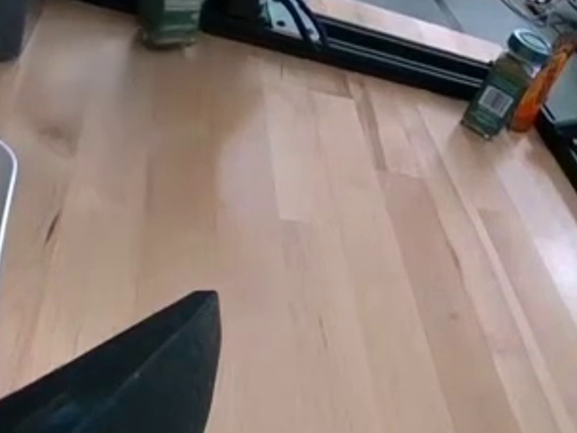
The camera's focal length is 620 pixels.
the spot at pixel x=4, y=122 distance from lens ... 43.0 cm.
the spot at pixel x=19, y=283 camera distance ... 34.4 cm.
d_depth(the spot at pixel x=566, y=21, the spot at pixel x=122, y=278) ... 311.4 cm.
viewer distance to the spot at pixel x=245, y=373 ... 34.5 cm.
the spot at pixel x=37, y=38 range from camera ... 51.4 cm.
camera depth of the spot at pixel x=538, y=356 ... 42.8 cm.
